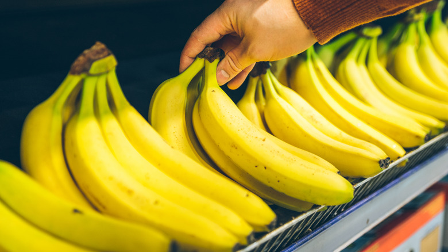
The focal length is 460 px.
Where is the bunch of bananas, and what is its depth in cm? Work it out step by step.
Position in the image: (240, 142)
Edge pixels: (159, 87), (336, 204)
Span in pixels = √((336 − 159)² + (204 − 87)²) = 212 px
Real span ≈ 19.5 cm
Depth = focal length × real span ÷ span in pixels = 460 × 19.5 ÷ 212 = 42.3 cm
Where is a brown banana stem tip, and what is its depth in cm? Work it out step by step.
Position in the image: (89, 58)
Edge pixels: (69, 73), (105, 46)
Span in pixels = √((105 − 69)² + (73 − 46)²) = 45 px
Real span ≈ 3.7 cm
Depth = focal length × real span ÷ span in pixels = 460 × 3.7 ÷ 45 = 37.8 cm
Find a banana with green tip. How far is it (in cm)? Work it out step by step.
Position in the image: (160, 178)
Edge pixels: (96, 104), (246, 243)
Span in pixels = √((246 − 96)² + (243 − 104)²) = 205 px
Real span ≈ 16.3 cm
Depth = focal length × real span ÷ span in pixels = 460 × 16.3 ÷ 205 = 36.6 cm
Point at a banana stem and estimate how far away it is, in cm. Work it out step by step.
Position in the image: (88, 97)
Edge pixels: (84, 117), (91, 76)
Span in pixels = √((91 − 84)² + (117 − 76)²) = 42 px
Real span ≈ 3.5 cm
Depth = focal length × real span ÷ span in pixels = 460 × 3.5 ÷ 42 = 38.3 cm
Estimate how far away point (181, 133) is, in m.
0.43
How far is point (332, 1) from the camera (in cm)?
43.6
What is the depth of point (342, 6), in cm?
43.7
